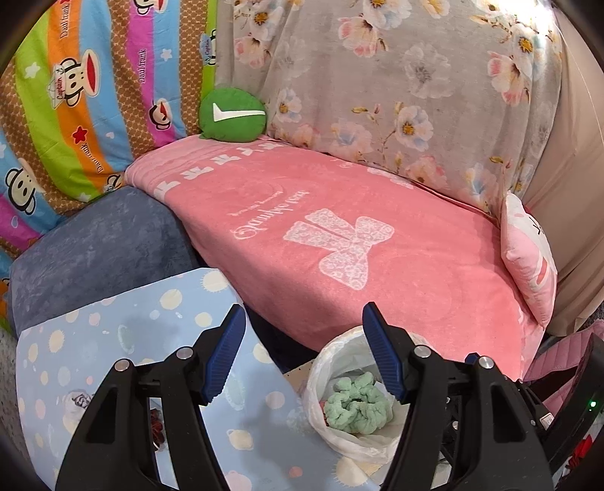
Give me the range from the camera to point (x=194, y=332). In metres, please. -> 0.372 m
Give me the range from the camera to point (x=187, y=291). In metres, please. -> 0.438 m
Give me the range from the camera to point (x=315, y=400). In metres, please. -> 0.290 m
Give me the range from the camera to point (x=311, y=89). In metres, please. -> 0.840 m
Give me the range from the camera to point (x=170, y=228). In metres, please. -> 0.674 m
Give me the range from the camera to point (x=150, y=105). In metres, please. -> 0.677 m
